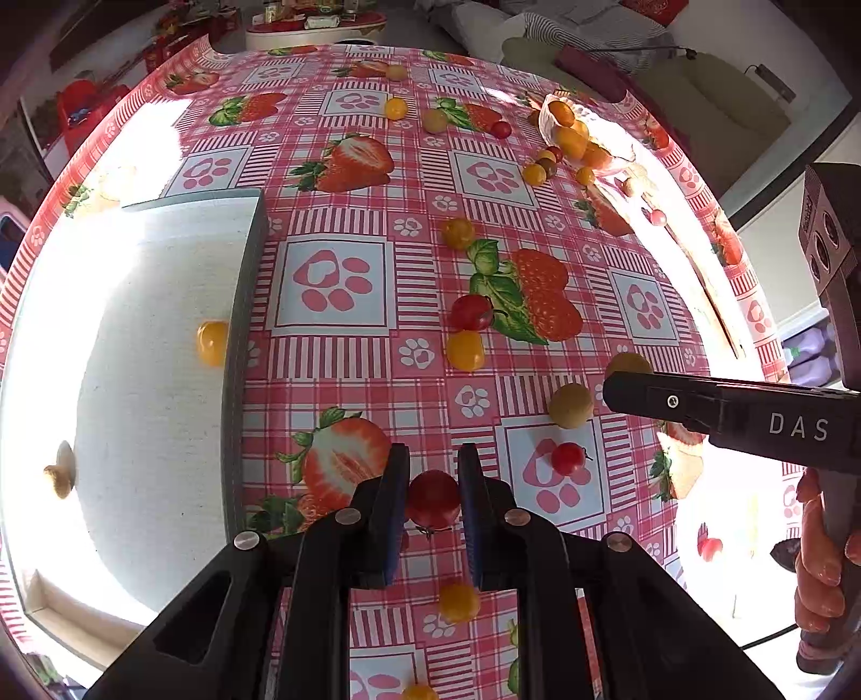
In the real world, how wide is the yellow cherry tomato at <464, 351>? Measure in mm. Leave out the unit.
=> 20
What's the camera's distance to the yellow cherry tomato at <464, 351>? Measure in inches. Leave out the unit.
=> 6.8
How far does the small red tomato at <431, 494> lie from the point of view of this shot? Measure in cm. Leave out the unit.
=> 11.2
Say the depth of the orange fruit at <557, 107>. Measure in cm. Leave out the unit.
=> 26.4
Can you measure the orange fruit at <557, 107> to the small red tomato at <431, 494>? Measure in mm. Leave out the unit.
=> 390
